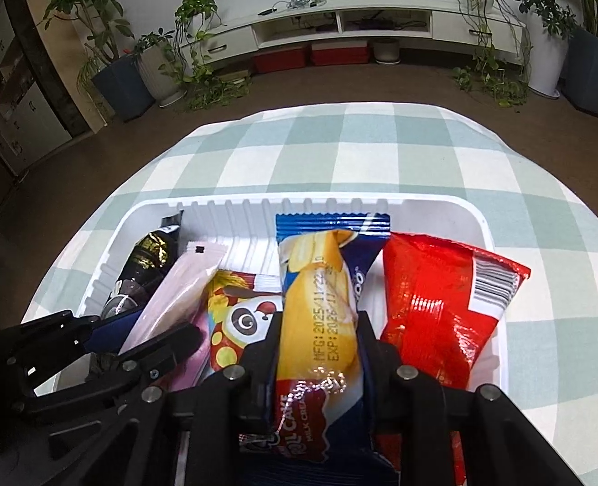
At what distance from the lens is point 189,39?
1.364 metres

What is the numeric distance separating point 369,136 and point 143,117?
220.9 centimetres

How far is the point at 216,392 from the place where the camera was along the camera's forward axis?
0.067 meters

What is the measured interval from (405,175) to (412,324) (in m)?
0.141

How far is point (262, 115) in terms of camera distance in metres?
0.324

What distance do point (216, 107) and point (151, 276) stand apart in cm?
157.4

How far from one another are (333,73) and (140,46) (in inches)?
52.52

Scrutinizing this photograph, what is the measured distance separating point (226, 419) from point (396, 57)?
178.2 cm

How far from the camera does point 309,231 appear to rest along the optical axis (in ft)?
0.400

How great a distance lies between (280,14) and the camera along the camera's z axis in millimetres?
1185

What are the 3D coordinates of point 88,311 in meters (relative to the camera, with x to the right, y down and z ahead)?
(-0.162, 0.050, 0.165)

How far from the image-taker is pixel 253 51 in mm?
1366

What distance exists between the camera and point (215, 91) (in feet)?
4.932

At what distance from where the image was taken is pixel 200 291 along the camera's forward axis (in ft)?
0.486

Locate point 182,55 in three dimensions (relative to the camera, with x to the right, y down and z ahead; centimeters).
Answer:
(-78.6, -121.5, 141.4)

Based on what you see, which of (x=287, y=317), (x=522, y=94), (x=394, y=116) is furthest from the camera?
(x=522, y=94)

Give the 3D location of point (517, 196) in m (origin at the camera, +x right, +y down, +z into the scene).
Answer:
(0.170, -0.038, 0.169)

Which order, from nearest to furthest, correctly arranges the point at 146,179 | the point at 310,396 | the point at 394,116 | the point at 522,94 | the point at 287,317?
the point at 310,396
the point at 287,317
the point at 394,116
the point at 146,179
the point at 522,94

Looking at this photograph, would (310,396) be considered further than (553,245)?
No

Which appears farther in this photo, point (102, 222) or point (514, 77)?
point (514, 77)

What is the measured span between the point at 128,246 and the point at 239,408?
0.646ft

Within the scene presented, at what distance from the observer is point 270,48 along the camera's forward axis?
142.7 centimetres

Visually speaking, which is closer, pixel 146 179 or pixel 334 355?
pixel 334 355
